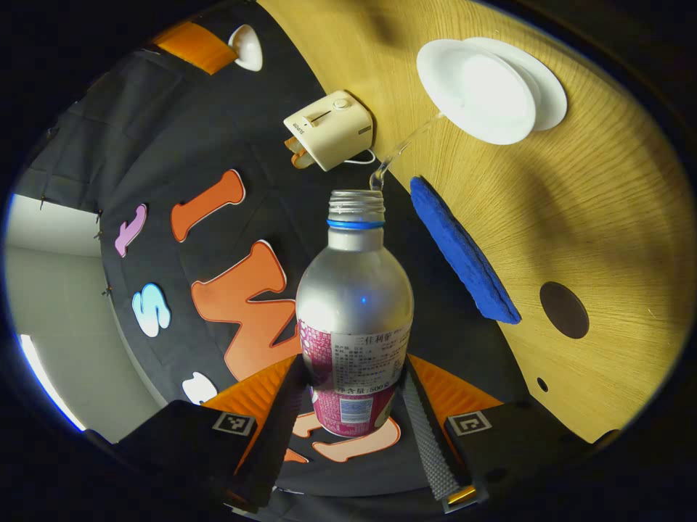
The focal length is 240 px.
**30 cm — is the point at x=236, y=372 closer than that to the camera? Yes or no?**
no

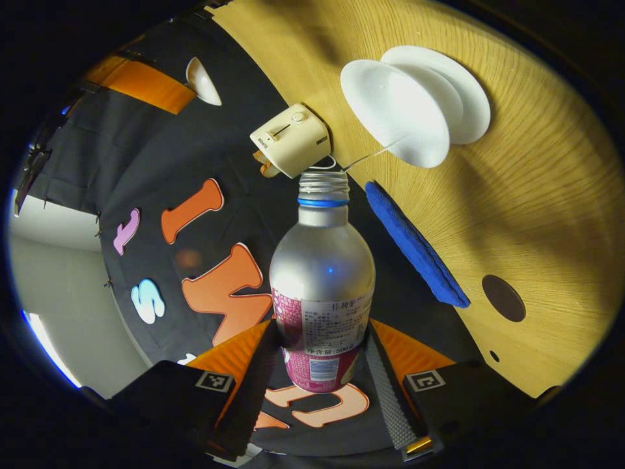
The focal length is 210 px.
**17 cm — is the point at x=446, y=268 closer than that to the camera? Yes or no?**
no

